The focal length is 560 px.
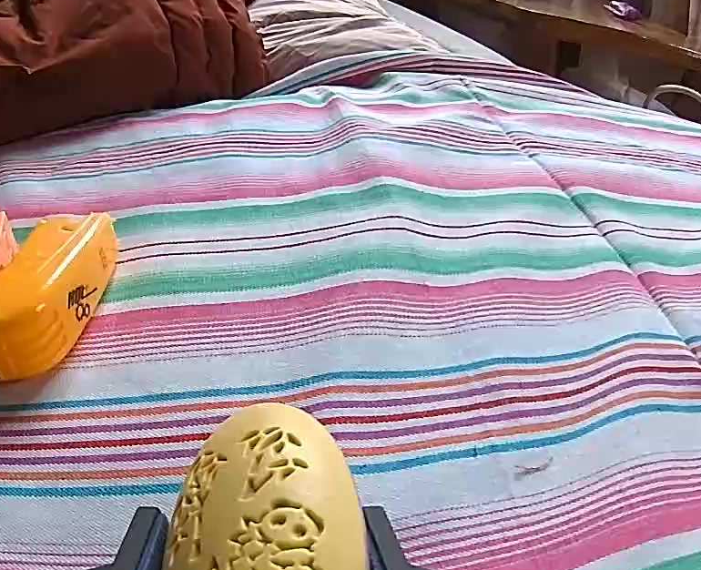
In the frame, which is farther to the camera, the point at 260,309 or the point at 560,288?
the point at 560,288

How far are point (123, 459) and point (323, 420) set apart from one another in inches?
2.13

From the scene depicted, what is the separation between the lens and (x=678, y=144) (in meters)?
0.369

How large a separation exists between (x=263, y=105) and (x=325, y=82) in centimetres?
8.1

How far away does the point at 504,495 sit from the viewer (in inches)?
5.09

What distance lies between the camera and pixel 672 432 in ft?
0.486

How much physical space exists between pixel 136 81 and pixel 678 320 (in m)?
0.322

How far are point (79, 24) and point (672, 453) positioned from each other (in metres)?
0.398

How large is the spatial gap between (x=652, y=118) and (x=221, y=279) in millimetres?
403

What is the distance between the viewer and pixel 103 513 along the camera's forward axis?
0.116 meters

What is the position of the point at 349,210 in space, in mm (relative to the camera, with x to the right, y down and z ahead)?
(0, -31, 230)

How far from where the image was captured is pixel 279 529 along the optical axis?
0.089 meters

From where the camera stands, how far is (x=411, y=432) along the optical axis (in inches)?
5.70

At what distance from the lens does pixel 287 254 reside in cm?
20.6

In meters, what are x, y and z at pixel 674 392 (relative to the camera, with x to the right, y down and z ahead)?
(0.109, 0.031, 0.162)

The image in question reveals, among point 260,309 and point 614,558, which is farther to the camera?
point 260,309

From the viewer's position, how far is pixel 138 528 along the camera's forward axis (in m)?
0.097

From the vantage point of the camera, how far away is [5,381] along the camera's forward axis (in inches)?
5.82

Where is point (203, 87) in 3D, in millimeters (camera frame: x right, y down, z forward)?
(-93, -135, 350)

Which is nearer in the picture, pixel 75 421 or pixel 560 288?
pixel 75 421

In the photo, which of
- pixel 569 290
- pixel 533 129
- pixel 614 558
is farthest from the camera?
pixel 533 129

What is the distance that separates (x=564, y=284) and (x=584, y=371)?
0.047 metres

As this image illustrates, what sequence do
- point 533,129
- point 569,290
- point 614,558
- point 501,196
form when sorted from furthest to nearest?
point 533,129, point 501,196, point 569,290, point 614,558
